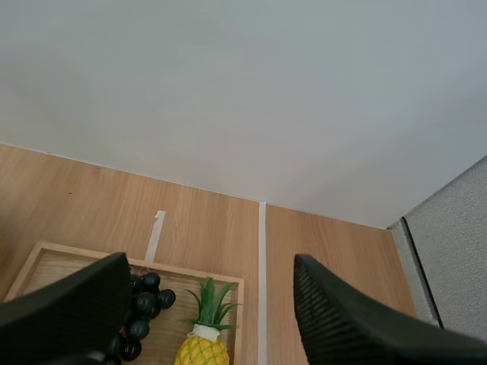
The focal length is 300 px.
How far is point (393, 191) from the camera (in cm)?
48.5
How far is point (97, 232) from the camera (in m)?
0.400
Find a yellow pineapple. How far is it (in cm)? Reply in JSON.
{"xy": [203, 349], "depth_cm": 29.9}
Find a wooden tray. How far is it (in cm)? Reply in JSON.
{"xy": [51, 261], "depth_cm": 35.3}
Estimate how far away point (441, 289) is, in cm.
45.3
